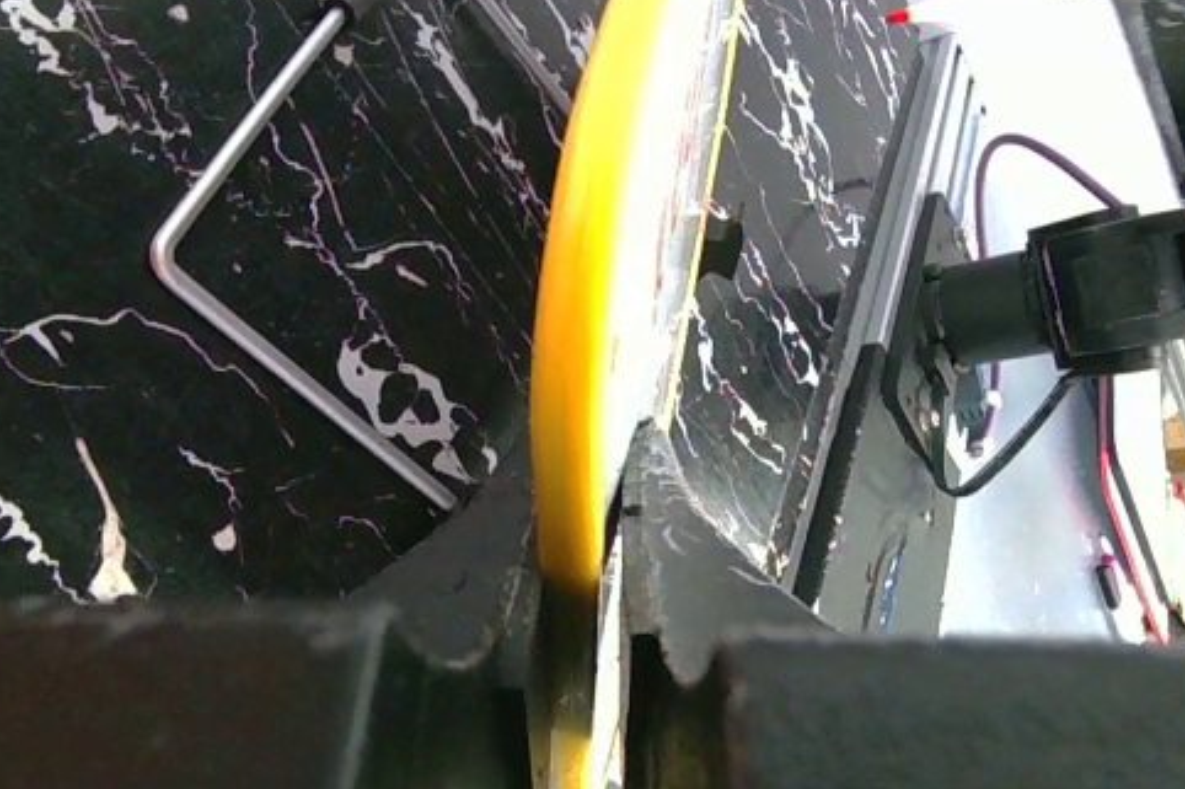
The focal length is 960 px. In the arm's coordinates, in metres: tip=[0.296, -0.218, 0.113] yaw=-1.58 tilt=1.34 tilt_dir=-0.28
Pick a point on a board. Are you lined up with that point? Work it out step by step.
Board: pixel (642, 146)
Spot straight below the gripper: (222, 514)
Gap right in the image ≈ -0.058 m, ignoring height (the point only appears right of the landing spot because of the viewpoint)
Gap up in the image ≈ 0.007 m
Image right, in the arm's axes = (cos(yaw), sin(yaw)) = (cos(-1.58), sin(-1.58)) = (-0.009, -1.000)
Image up, in the arm's axes = (-sin(yaw), cos(yaw)) = (1.000, -0.009)
Move = gap right * image right + gap up * image up = -0.058 * (-0.009, -1.000) + 0.007 * (1.000, -0.009) = (0.008, 0.058) m
New position = tip + move = (0.296, -0.218) + (0.008, 0.058) = (0.304, -0.160) m
Length of the move = sqrt(0.008^2 + 0.058^2) = 0.059 m
Lined up (within 0.02 m)? 0.059 >= 0.02, so no
